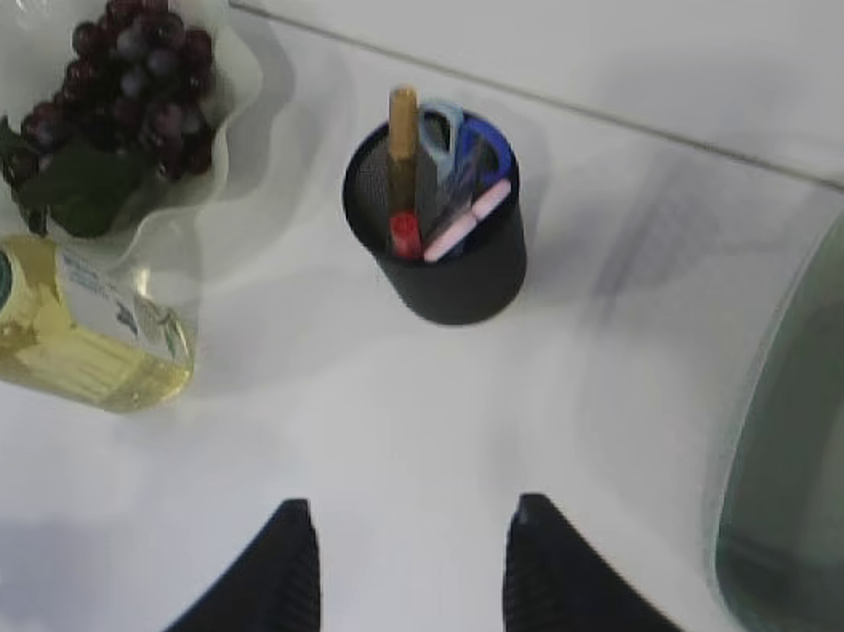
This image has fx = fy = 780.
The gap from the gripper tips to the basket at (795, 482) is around 32.5cm.
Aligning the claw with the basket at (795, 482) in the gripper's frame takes 19.2cm to the right and 14.3cm down.
